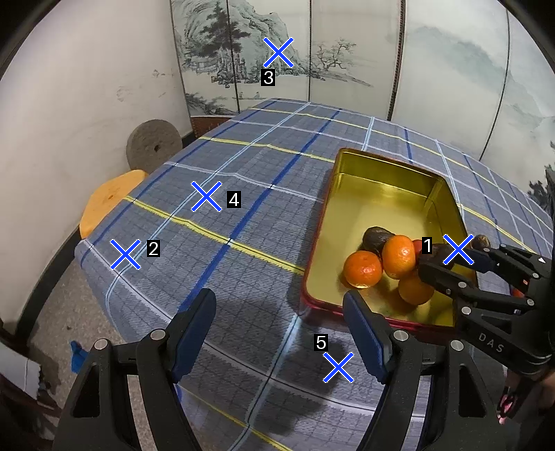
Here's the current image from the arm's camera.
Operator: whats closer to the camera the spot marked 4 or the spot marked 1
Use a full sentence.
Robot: Of the spot marked 4 and the spot marked 1, nearest the camera position is the spot marked 1.
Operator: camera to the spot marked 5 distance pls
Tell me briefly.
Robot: The depth of the spot marked 5 is 15.1 cm.
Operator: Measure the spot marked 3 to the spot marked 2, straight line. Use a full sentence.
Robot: The spot marked 2 lies at a distance from the spot marked 3 of about 124.4 cm.
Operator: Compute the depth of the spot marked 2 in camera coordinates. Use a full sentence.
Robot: The range from the camera to the spot marked 2 is 23.0 cm.
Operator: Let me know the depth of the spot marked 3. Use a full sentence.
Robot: The spot marked 3 lies at roughly 87.1 cm from the camera.
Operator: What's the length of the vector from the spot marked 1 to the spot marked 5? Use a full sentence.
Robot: The direct distance between the spot marked 1 and the spot marked 5 works out to 15.5 cm.
